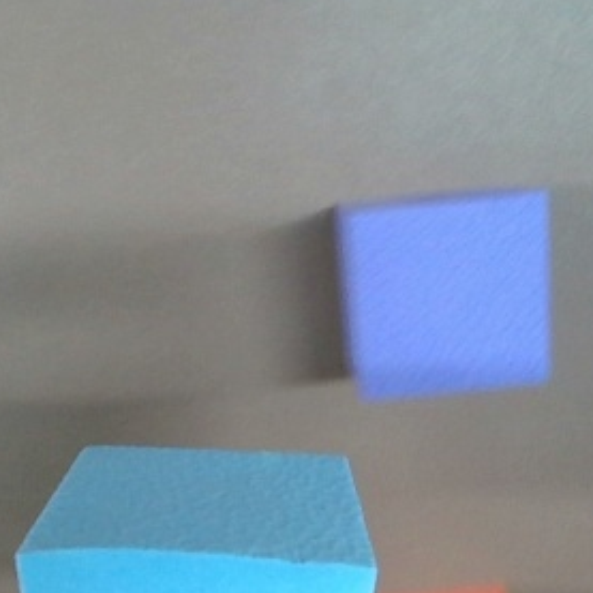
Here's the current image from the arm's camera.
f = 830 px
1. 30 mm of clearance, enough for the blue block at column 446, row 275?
No
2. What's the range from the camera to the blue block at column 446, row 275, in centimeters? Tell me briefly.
The z-distance from the camera to the blue block at column 446, row 275 is 25.1 cm.
